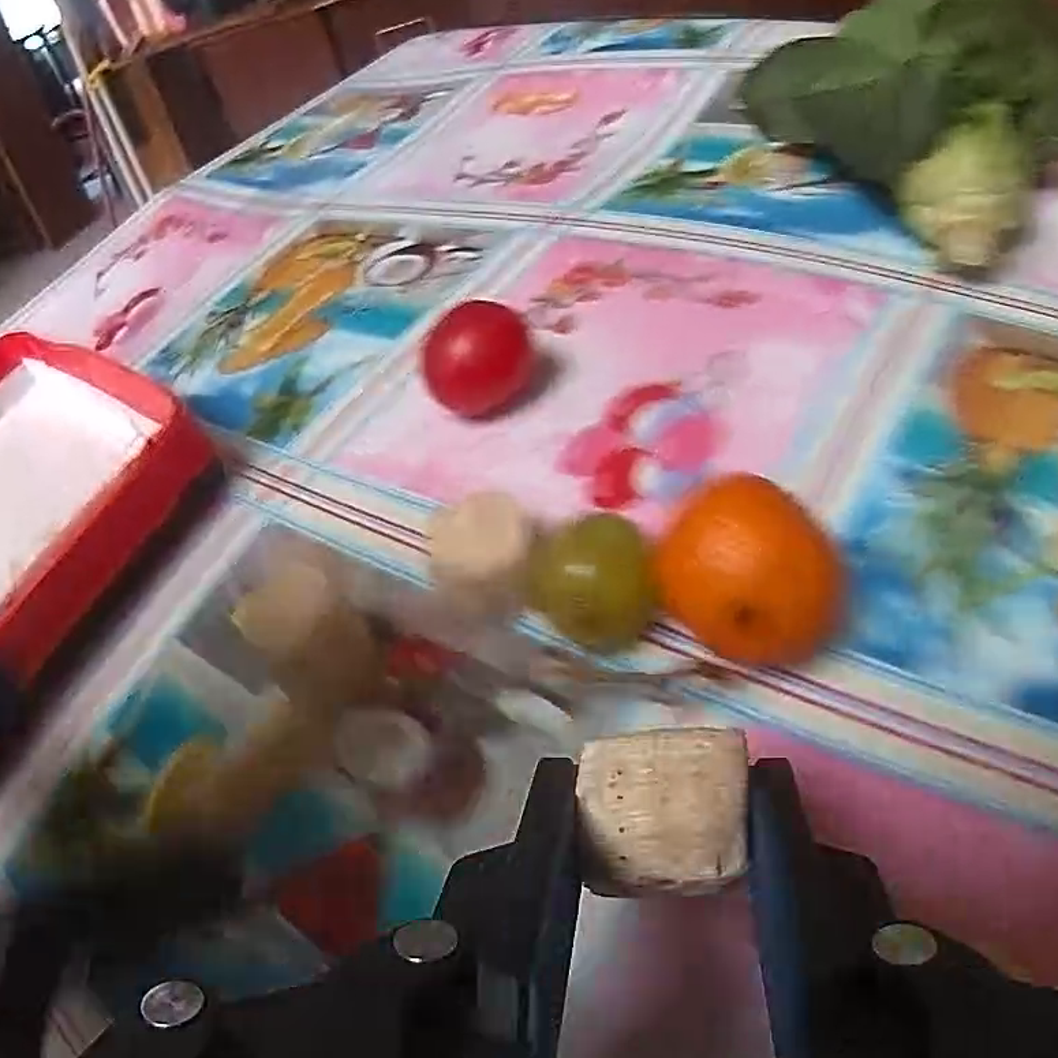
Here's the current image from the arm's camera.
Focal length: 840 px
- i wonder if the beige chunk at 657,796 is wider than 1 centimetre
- yes
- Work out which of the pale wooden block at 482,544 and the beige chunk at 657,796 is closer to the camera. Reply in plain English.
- Of the beige chunk at 657,796 and the pale wooden block at 482,544, the one nearer the lens is the beige chunk.
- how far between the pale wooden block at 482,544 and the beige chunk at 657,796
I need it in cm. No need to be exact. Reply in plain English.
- A straight line from the pale wooden block at 482,544 to the beige chunk at 657,796 would be 8 centimetres long.
